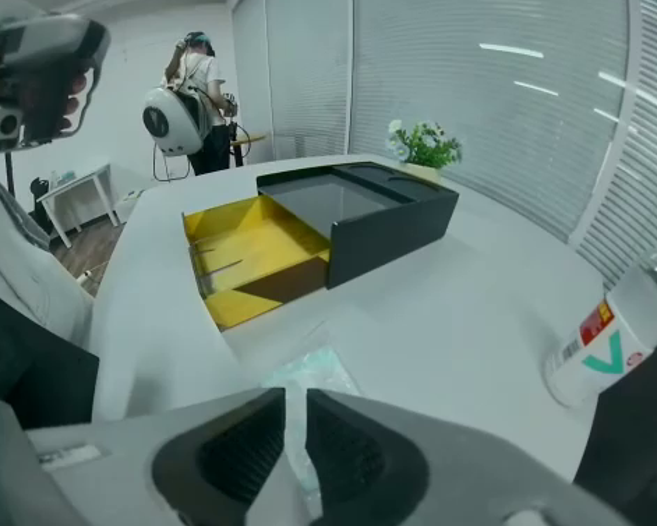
- What depth would a depth sensor at the camera report for point (147, 175)? Roughly is fine.
- 86 in
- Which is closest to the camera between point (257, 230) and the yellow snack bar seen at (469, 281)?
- Not in this picture
- Estimate, in the real 3D scene, the distance from point (133, 162) to the packet seen at (317, 370). Roughly is fine.
- 138 in
- From where this photo was taken, how far away is point (454, 307)? Roughly is fine.
- 9 in
